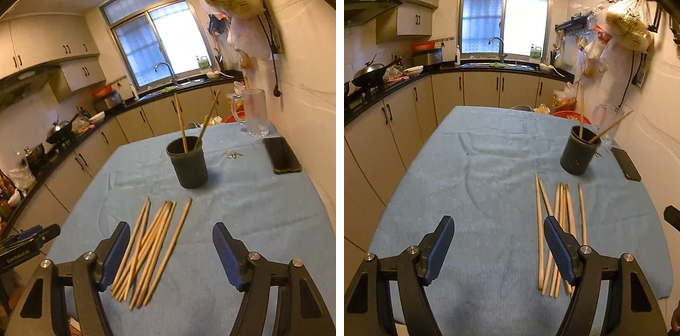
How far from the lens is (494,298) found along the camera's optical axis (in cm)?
16.3

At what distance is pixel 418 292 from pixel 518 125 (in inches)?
20.91

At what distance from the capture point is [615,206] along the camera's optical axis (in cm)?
32.3

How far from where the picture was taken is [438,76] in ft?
4.247

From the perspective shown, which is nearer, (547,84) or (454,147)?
(454,147)

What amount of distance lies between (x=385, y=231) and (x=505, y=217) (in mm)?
226

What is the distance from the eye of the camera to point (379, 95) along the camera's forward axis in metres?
0.670

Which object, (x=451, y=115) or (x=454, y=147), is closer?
(x=454, y=147)

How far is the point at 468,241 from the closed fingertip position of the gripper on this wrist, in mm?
135

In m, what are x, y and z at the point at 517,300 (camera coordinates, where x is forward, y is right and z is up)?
(0.165, 0.012, -0.183)

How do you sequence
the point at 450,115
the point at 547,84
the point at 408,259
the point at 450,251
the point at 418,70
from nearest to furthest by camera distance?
the point at 408,259
the point at 450,251
the point at 450,115
the point at 418,70
the point at 547,84

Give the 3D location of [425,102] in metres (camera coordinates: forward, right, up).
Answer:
(1.326, -0.841, 0.674)

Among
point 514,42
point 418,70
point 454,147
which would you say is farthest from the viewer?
point 514,42

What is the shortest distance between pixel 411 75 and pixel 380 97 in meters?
0.501

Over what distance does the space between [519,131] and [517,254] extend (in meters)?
0.375

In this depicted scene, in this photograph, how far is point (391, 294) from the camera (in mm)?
125

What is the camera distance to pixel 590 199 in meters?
0.329

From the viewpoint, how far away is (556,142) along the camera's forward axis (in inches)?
19.04

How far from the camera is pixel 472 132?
462mm

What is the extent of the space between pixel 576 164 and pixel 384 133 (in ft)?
3.720

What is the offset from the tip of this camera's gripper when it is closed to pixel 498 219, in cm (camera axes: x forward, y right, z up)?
(13.9, -1.1, -4.7)

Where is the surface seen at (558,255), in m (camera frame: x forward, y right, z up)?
(0.081, 0.029, -0.051)

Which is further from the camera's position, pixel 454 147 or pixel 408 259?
pixel 454 147

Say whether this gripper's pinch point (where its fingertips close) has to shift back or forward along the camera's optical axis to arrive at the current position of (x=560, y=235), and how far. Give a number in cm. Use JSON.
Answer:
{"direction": "back", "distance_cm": 4.0}

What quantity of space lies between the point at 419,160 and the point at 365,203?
779 millimetres

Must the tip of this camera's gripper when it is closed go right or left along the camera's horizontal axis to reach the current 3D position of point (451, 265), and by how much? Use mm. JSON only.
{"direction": "left", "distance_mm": 76}

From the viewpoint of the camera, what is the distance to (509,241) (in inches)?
9.33
